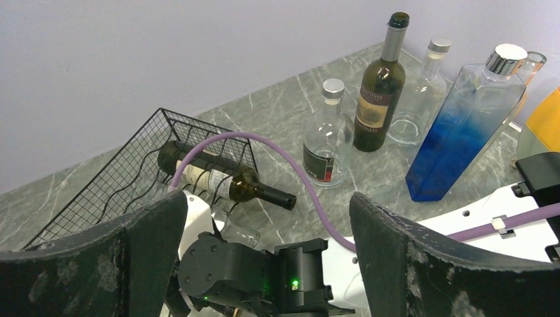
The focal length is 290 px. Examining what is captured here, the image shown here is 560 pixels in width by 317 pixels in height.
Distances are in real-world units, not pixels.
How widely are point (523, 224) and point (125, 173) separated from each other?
69.0 cm

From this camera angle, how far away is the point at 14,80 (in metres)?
0.51

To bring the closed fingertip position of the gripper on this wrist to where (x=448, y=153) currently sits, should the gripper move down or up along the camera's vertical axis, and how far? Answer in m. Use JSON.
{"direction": "up", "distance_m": 0.028}

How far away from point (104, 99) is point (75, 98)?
0.171 ft

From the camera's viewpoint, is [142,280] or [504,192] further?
[504,192]

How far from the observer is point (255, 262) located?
0.28 meters

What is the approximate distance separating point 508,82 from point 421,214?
0.932 ft

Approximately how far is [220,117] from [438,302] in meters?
0.71

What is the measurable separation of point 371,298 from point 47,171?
0.79m

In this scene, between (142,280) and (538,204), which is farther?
(538,204)

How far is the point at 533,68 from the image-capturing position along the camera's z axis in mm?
407

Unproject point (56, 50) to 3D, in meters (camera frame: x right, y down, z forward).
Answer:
(-0.405, -0.200, 0.513)

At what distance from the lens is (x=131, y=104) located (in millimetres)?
647

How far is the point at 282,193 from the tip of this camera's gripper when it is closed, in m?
0.38

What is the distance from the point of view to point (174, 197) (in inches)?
5.00

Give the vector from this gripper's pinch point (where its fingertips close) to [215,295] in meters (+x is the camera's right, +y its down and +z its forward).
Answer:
(-0.052, 0.107, 0.111)

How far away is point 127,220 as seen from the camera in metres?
0.10

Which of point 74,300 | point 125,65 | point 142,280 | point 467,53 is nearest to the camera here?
point 74,300

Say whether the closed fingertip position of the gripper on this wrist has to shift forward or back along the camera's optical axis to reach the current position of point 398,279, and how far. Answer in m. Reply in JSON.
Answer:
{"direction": "back", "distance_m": 0.060}

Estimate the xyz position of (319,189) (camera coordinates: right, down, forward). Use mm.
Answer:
(84, 61, 591)

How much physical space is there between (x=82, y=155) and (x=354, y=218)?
73.7 cm

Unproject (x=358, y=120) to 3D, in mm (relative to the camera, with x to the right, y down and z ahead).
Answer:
(162, -82, 585)

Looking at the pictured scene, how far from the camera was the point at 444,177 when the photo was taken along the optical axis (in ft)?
1.61

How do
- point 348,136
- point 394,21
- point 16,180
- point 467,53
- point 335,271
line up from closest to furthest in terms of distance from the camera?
point 335,271 < point 394,21 < point 348,136 < point 16,180 < point 467,53

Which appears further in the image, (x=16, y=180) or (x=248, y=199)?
(x=16, y=180)

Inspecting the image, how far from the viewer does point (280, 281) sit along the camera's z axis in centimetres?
30.5

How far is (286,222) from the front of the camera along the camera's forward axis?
55.5cm
